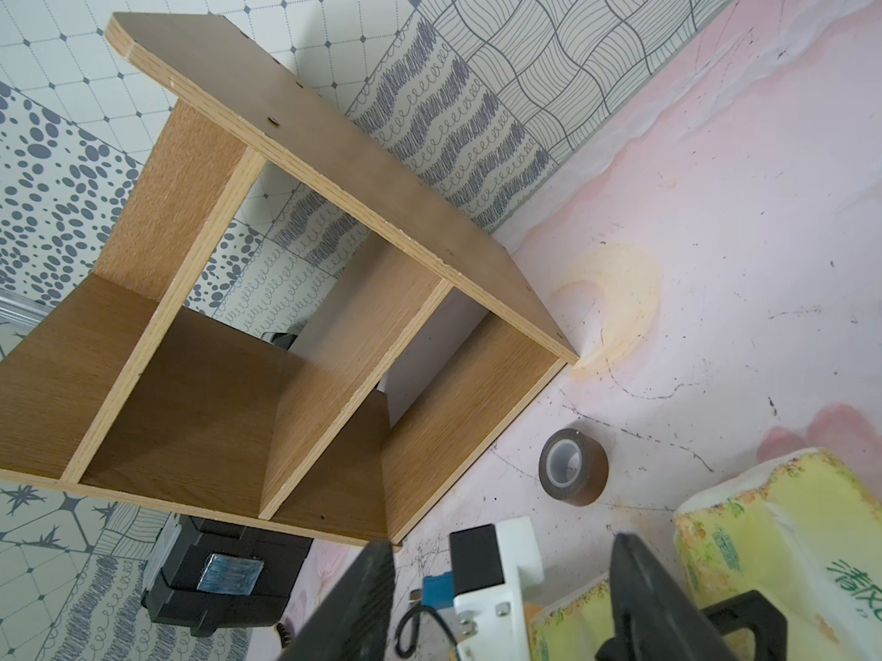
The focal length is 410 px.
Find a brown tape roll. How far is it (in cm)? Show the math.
Location: (575, 466)
Endpoints: (540, 456), (607, 478)
Size in the image = √((607 - 540)² + (478 - 456)²) = 71 px
Actual size ≈ 6.0 cm
Distance from the camera = focal length × actual size / size in the image = 410 × 6.0 / 71 = 34.6 cm
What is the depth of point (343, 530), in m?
0.46
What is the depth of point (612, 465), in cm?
34.9
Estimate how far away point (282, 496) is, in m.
0.40
